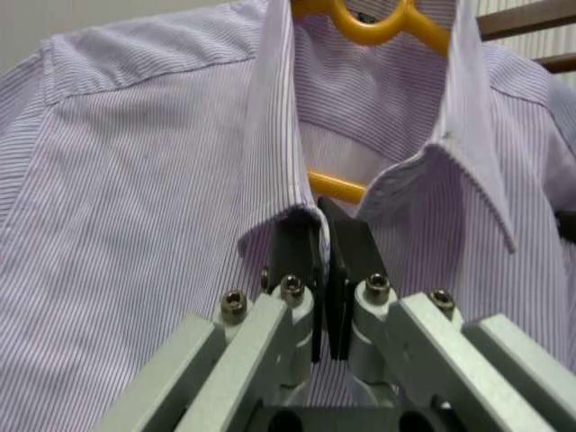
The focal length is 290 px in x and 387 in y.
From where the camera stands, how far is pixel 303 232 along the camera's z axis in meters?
0.123

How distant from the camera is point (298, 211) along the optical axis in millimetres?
126
